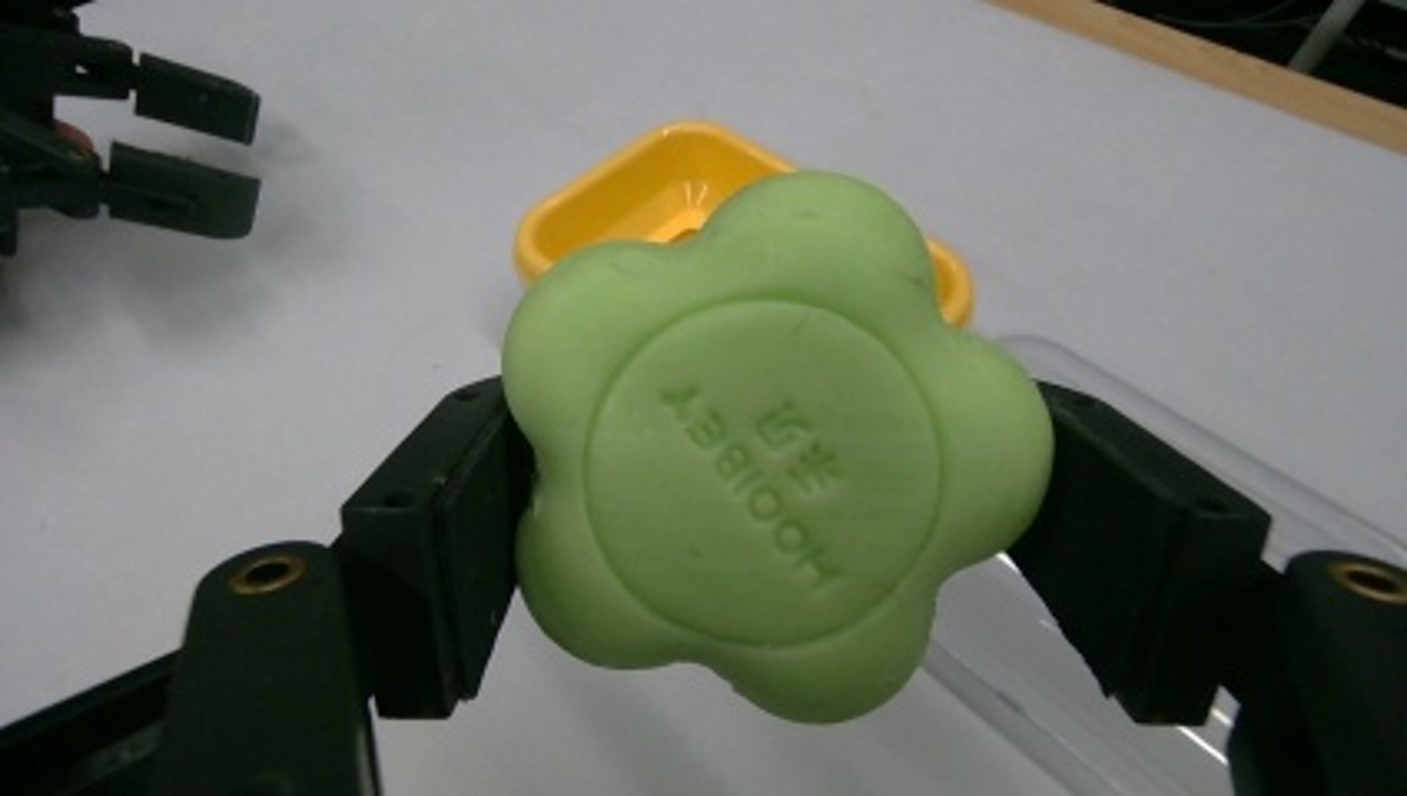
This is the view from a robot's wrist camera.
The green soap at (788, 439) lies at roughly 7.3 cm from the camera.
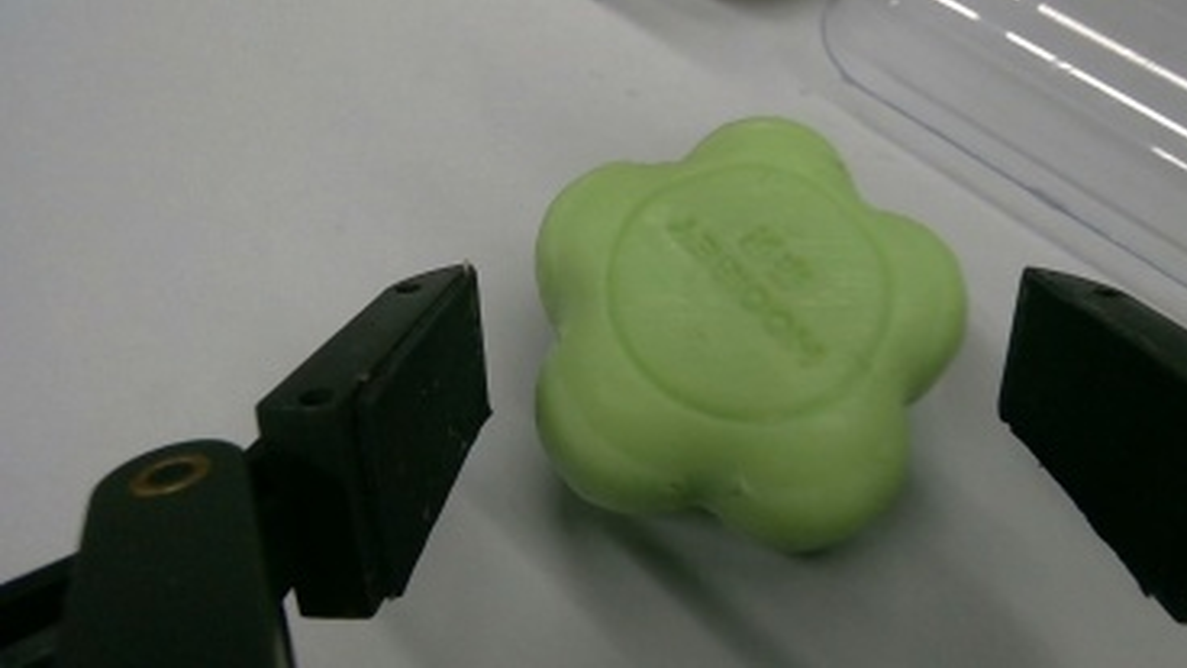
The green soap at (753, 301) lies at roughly 9.3 cm from the camera.
